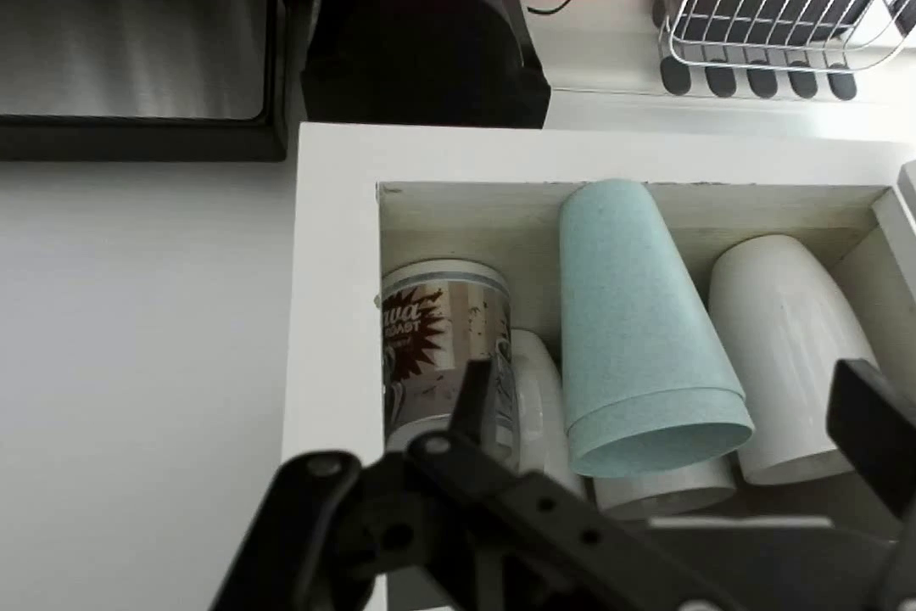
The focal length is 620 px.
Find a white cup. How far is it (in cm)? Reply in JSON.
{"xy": [782, 315], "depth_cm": 38.4}
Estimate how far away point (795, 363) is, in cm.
36.8
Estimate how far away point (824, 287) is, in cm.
39.3
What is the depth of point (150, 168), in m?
0.643
